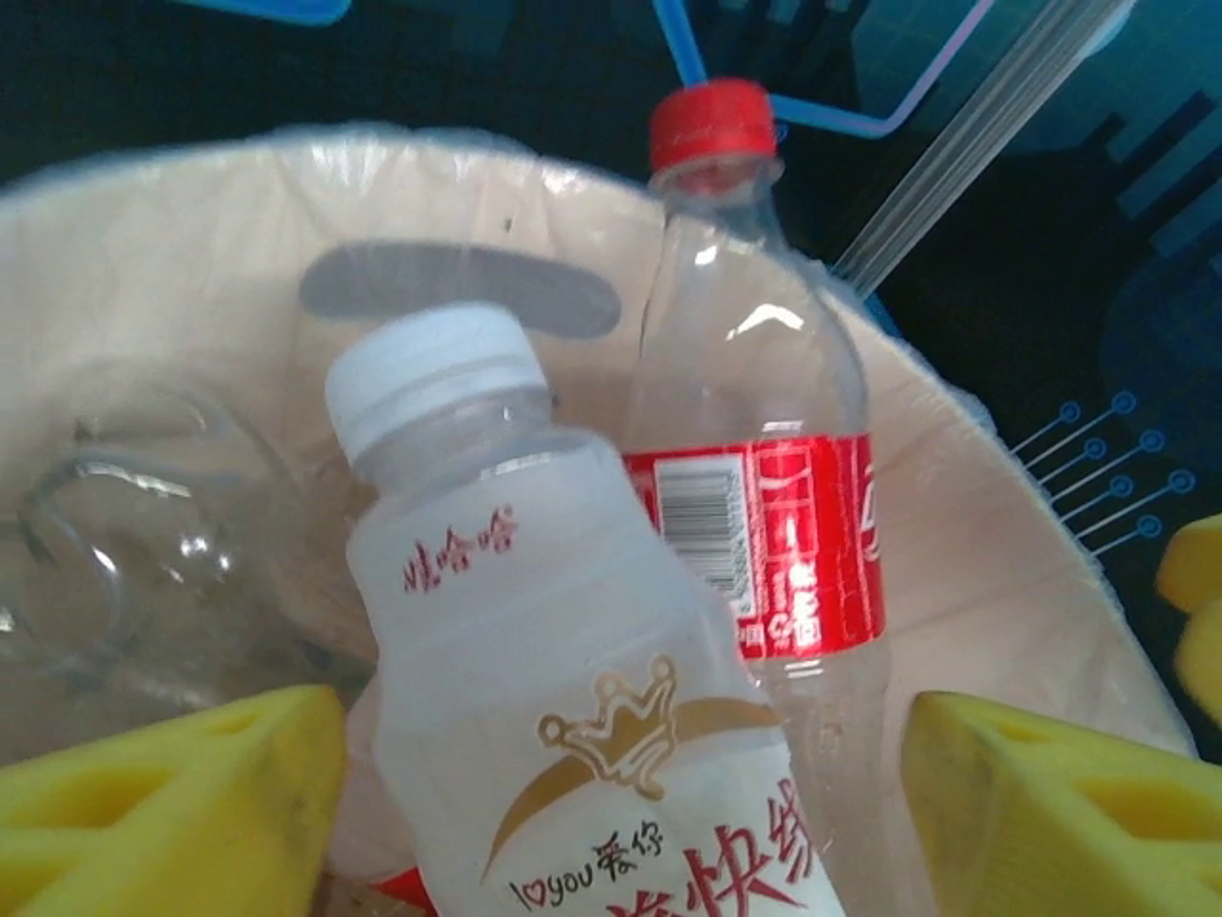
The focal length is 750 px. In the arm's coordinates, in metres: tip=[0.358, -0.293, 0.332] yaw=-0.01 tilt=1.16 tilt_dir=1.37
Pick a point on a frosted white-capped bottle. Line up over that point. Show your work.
Frosted white-capped bottle: at (575, 669)
Where the gripper would land: (578, 760)
Gap right in the picture ≈ -0.002 m
Gap up in the picture ≈ 0.012 m
Picture right, in the arm's axes = (cos(yaw), sin(yaw)) = (cos(-0.01), sin(-0.01)) = (1.000, -0.010)
Picture up, in the arm's axes = (-sin(yaw), cos(yaw)) = (0.010, 1.000)
Move = gap right · picture right + gap up · picture up = -0.002 · (1.000, -0.010) + 0.012 · (0.010, 1.000) = (-0.002, 0.012) m
New position = tip + move = (0.358, -0.293) + (-0.002, 0.012) = (0.356, -0.281) m
Length of the move = √((-0.002)² + 0.012²) = 0.012 m
Already lined up (within 0.02 m)? 0.012 < 0.02, so yes
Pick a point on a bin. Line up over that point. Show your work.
Bin: at (991, 554)
Where the gripper would land: (578, 760)
Gap right in the picture ≈ 0.126 m
Gap up in the picture ≈ 0.073 m
Picture right, in the arm's axes = (cos(yaw), sin(yaw)) = (cos(-0.01), sin(-0.01)) = (1.000, -0.010)
Picture up, in the arm's axes = (-sin(yaw), cos(yaw)) = (0.010, 1.000)
Move = gap right · picture right + gap up · picture up = 0.126 · (1.000, -0.010) + 0.073 · (0.010, 1.000) = (0.127, 0.072) m
New position = tip + move = (0.358, -0.293) + (0.127, 0.072) = (0.485, -0.221) m
Length of the move = √(0.127² + 0.072²) = 0.146 m
Already lined up (within 0.02 m)? 0.146 ≥ 0.02, so no
